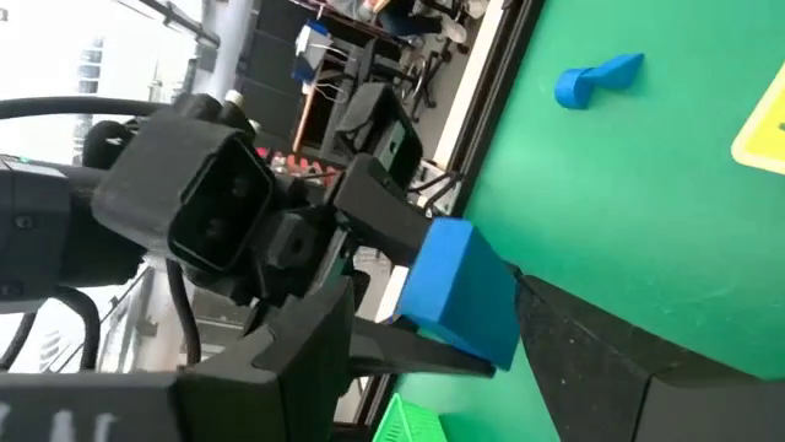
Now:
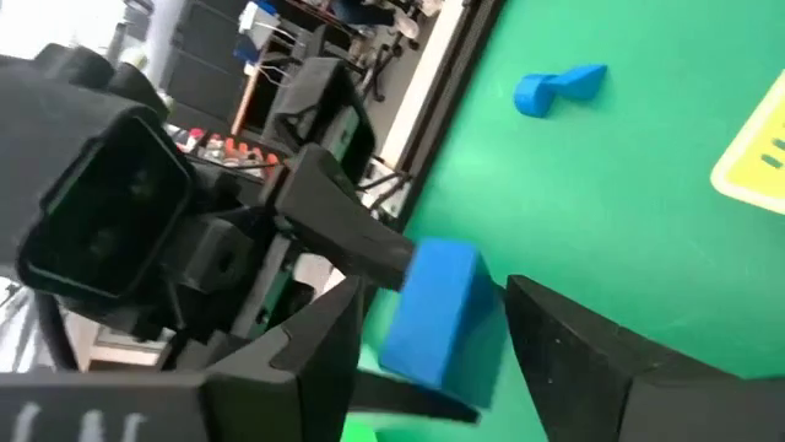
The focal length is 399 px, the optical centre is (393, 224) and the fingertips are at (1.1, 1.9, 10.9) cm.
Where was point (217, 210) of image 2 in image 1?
[291, 207]
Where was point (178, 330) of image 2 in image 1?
[262, 299]
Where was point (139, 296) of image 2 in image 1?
[236, 270]
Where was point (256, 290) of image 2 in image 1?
[321, 270]
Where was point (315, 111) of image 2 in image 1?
[368, 126]
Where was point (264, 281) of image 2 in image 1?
[326, 264]
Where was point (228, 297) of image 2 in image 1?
[299, 273]
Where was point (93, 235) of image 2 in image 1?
[207, 223]
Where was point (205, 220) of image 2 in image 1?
[282, 214]
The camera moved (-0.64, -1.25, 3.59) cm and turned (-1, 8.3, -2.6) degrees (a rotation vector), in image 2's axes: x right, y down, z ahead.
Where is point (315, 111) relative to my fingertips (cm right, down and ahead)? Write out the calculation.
In image 1: (368, 126)
Lens distortion: small
Without the rotation = (368, 126) rotated by (1, -8.3, 2.6) degrees = (314, 114)
Disparity in y = 114 − 111 = 3 px, too small to triangulate
Estimated depth ≈ 16.1 cm
Right of the camera = (x − centre x) × depth ÷ focal length = (315 − 393) × 16.1 ÷ 399 = -3.1 cm
Down from the camera = (y − centre y) × depth ÷ focal length = (111 − 224) × 16.1 ÷ 399 = -4.6 cm
From the fingertips = (right, down, depth) − fingertips = (-3.1, -4.6, 16.1) − (1.1, 1.9, 10.9) = (-4.2, -6.5, 5.2) cm
Between the fingers? no
